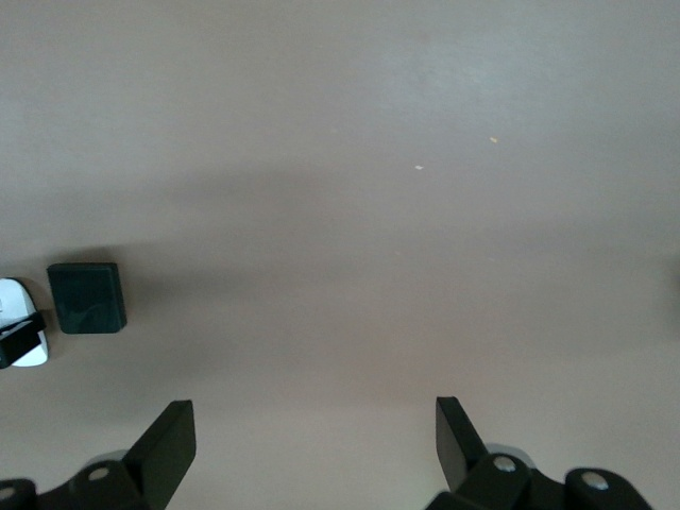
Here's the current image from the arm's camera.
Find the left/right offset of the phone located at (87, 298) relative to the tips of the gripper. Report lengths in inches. left 10.9
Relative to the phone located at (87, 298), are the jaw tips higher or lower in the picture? Lower
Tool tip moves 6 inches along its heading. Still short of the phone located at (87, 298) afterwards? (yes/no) Yes
